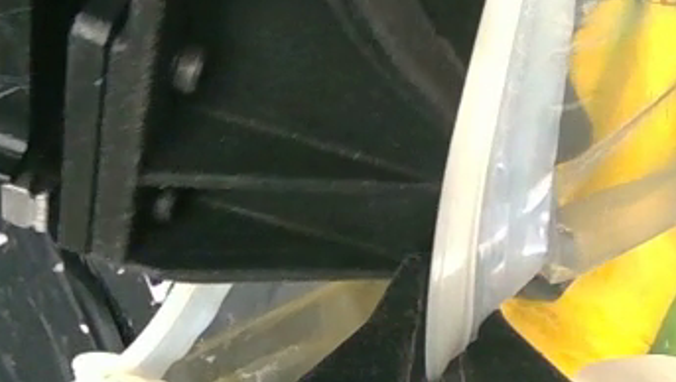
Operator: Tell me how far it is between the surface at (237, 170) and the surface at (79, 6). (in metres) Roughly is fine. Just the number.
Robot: 0.03
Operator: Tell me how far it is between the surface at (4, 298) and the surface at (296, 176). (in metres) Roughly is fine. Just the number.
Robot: 0.28
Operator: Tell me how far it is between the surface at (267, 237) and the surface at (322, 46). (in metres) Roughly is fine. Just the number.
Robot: 0.04
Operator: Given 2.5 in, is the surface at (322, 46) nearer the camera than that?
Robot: nope
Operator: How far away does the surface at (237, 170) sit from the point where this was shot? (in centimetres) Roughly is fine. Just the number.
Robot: 13
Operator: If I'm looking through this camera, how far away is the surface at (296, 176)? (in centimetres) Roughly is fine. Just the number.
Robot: 13
